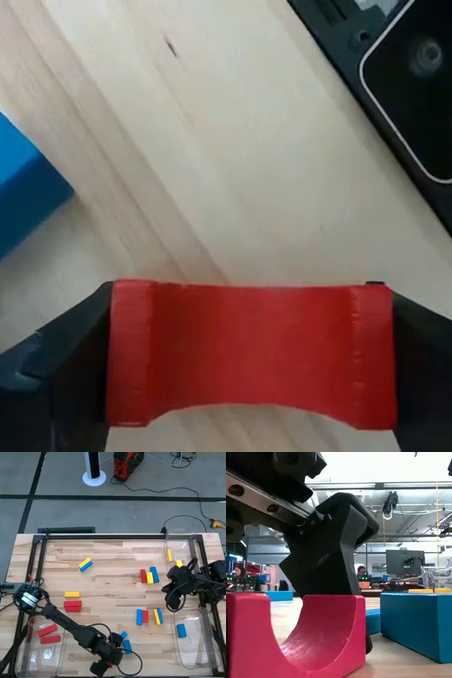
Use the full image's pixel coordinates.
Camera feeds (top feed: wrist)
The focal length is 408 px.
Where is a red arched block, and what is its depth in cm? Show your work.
Pixel: (252, 351)
Endpoints: (109, 352), (395, 357)
Size in the image = √((395 − 109)² + (357 − 352)²) = 286 px
True size ≈ 6.2 cm
Depth = focal length × true size ÷ size in the image = 408 × 6.2 ÷ 286 = 8.8 cm
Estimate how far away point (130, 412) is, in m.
0.082
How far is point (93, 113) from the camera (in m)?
0.123
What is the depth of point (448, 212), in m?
0.122
